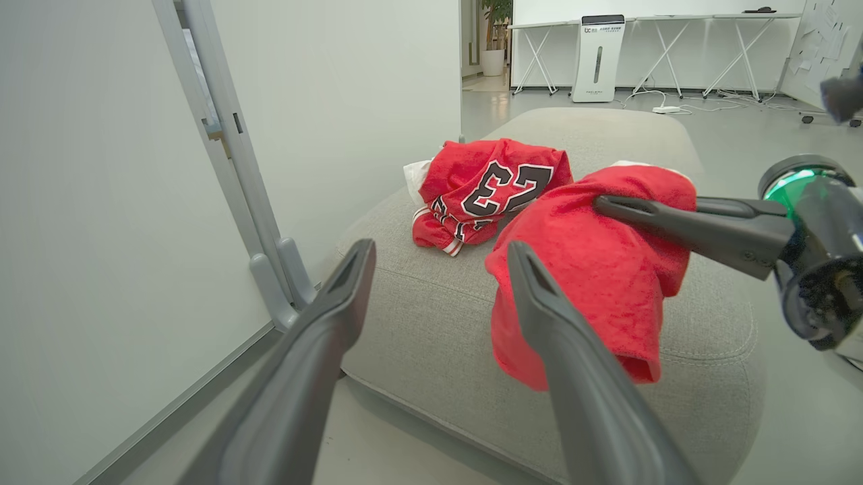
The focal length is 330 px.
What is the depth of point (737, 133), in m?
1.846
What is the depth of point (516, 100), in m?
3.256
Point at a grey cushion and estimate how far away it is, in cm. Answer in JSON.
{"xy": [421, 358], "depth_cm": 39.7}
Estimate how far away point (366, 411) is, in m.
0.580
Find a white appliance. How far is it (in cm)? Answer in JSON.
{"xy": [601, 39], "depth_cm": 249.8}
